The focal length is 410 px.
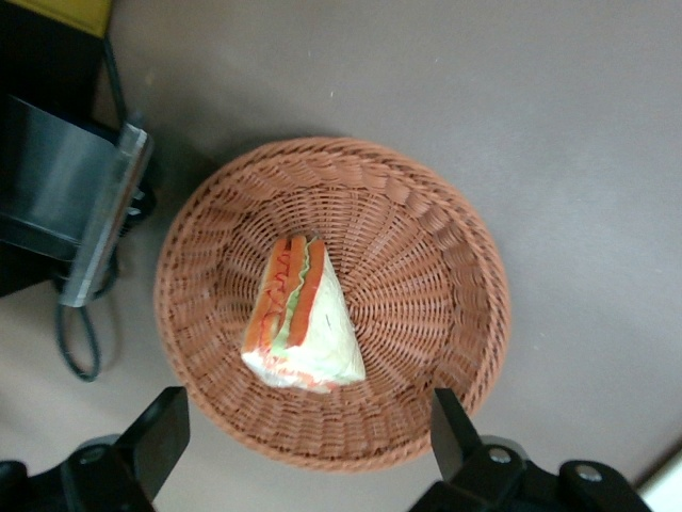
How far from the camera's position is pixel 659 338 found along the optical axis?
37.0cm

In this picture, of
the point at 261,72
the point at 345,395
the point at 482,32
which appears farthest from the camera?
the point at 345,395

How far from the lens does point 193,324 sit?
0.373 meters

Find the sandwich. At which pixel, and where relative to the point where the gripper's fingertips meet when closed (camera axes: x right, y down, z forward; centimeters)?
(304, 321), offset (-1.4, -1.3, 11.1)

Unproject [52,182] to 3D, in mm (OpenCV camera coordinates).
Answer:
(-223, -60, 314)

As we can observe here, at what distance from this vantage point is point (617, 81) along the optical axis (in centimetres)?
32.1

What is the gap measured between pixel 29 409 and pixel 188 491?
199 millimetres

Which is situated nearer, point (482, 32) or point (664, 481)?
point (482, 32)

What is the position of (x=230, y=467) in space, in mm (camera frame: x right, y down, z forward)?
(-125, 228, 454)

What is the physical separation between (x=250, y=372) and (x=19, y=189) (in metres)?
0.246

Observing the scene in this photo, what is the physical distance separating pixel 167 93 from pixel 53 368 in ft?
1.044

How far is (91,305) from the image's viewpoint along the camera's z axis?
0.418m

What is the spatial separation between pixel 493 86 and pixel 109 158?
30.3cm

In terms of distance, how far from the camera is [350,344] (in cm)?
33.4

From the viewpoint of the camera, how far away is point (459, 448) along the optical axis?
0.113 m

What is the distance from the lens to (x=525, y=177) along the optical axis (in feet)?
1.133

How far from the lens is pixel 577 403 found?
1.294 ft

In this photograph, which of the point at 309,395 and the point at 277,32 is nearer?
the point at 277,32
